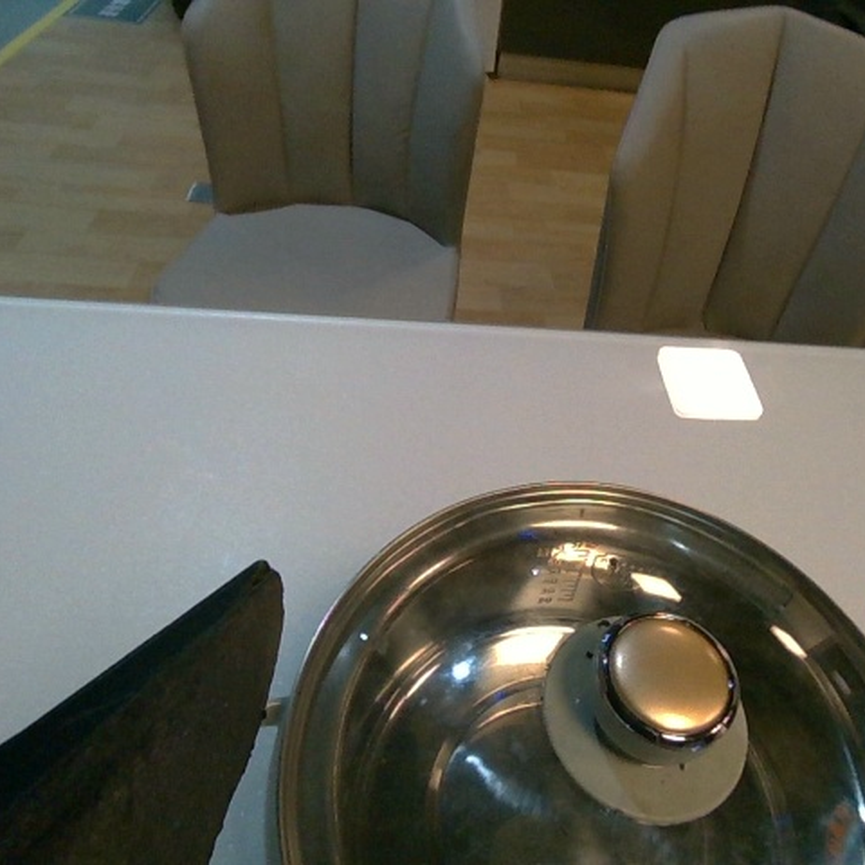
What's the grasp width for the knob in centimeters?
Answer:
4.3
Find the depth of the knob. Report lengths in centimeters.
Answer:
21.8
